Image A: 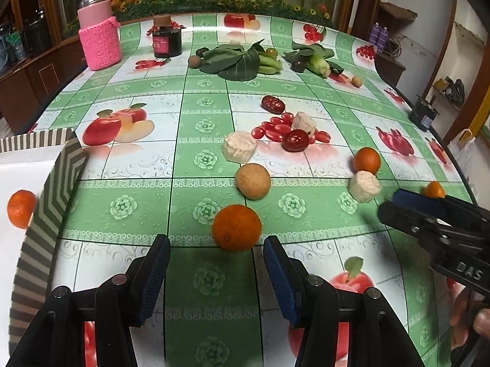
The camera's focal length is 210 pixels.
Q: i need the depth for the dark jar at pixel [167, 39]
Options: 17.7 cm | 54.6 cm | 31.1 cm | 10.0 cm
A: 31.1 cm
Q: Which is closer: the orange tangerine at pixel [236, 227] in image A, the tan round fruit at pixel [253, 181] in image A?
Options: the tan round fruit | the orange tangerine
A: the orange tangerine
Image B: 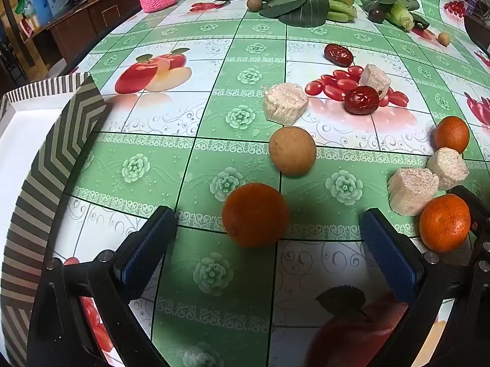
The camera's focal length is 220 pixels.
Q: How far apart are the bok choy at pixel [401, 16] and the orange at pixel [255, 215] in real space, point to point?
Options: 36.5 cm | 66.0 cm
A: 36.5 cm
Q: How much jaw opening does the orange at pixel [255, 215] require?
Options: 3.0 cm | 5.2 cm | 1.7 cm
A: 3.0 cm
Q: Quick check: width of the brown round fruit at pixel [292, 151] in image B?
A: 2.5 cm.
